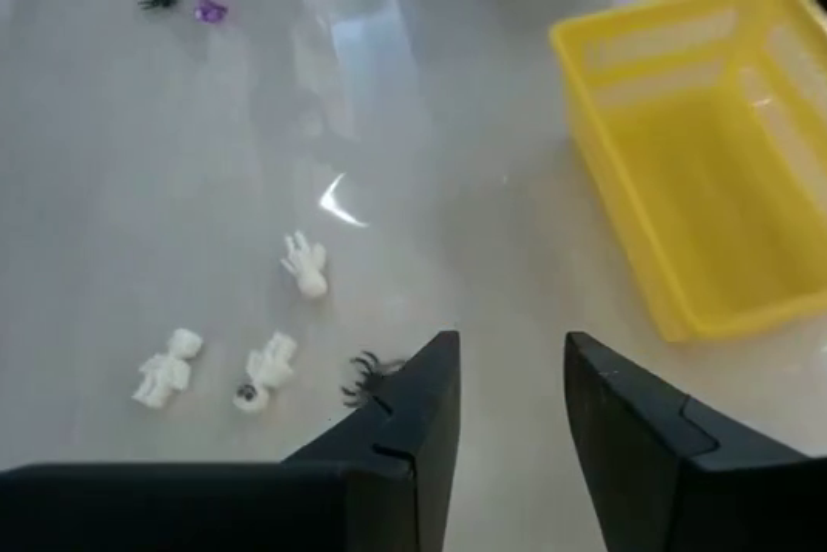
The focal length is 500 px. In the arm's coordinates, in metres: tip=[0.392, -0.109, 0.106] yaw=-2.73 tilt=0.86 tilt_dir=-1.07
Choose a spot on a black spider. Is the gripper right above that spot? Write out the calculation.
Black spider: at (374, 370)
Where the gripper would land: (527, 448)
Gap right in the image: about -0.065 m
Gap up in the image: about 0.033 m
Image right, in the arm's axes = (cos(yaw), sin(yaw)) = (cos(-2.73), sin(-2.73)) = (-0.916, -0.400)
Image up, in the arm's axes = (-sin(yaw), cos(yaw)) = (0.400, -0.916)
Move = gap right * image right + gap up * image up = -0.065 * (-0.916, -0.400) + 0.033 * (0.400, -0.916) = (0.073, -0.004) m
Goal = tip + move = (0.392, -0.109) + (0.073, -0.004) = (0.465, -0.113) m
Length of the move = sqrt(0.073^2 + (-0.004)^2) = 0.073 m
Lined up (within 0.02 m)? 0.073 >= 0.02, so no
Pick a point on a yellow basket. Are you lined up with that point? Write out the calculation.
Yellow basket: at (786, 194)
Where the gripper would land: (527, 448)
Gap right in the image: about 0.127 m
Gap up in the image: about 0.111 m
Image right, in the arm's axes = (cos(yaw), sin(yaw)) = (cos(-2.73), sin(-2.73)) = (-0.916, -0.400)
Image up, in the arm's axes = (-sin(yaw), cos(yaw)) = (0.400, -0.916)
Move = gap right * image right + gap up * image up = 0.127 * (-0.916, -0.400) + 0.111 * (0.400, -0.916) = (-0.072, -0.152) m
Goal = tip + move = (0.392, -0.109) + (-0.072, -0.152) = (0.320, -0.261) m
Length of the move = sqrt((-0.072)^2 + (-0.152)^2) = 0.168 m
Lined up (within 0.02 m)? 0.168 >= 0.02, so no
